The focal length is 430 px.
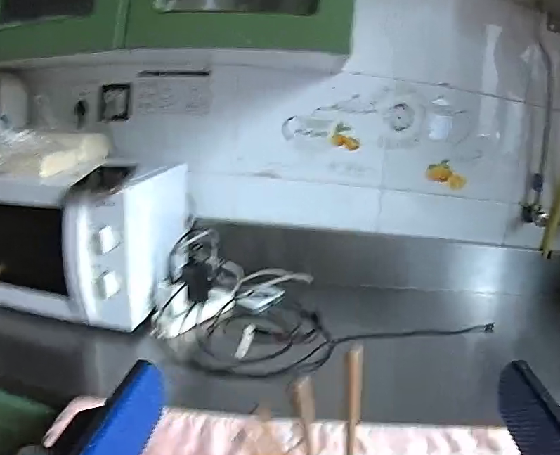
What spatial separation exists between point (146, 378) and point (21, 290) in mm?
758

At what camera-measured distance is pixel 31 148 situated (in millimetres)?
706

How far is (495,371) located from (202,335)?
1.670 feet

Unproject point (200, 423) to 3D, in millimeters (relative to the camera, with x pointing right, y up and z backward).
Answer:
(-102, -237, -486)

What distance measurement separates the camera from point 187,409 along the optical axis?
535mm

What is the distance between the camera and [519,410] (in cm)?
9.0

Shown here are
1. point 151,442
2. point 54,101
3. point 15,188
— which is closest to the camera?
point 151,442

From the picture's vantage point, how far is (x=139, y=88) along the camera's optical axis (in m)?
0.95

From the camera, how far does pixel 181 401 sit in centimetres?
55.1

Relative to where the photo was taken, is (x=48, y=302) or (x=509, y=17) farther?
(x=509, y=17)

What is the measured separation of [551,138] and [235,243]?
812 millimetres

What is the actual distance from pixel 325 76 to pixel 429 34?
258mm

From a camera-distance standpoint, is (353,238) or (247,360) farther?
(353,238)

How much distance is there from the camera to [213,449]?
0.44 metres

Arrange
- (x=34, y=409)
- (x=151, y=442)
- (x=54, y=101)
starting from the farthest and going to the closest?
1. (x=54, y=101)
2. (x=34, y=409)
3. (x=151, y=442)

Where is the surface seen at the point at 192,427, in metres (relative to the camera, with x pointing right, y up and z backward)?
(-0.110, -0.239, -0.477)

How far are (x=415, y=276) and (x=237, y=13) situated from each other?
71.2 centimetres

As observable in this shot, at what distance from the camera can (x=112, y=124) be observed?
38.32 inches

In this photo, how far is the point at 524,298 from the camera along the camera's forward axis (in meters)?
0.96

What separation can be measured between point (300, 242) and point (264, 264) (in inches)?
3.87

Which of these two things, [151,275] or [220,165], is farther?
[220,165]

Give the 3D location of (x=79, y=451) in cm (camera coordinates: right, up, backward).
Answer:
(-4.2, -4.4, -7.2)

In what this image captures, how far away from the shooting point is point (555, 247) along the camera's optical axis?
95.7 centimetres
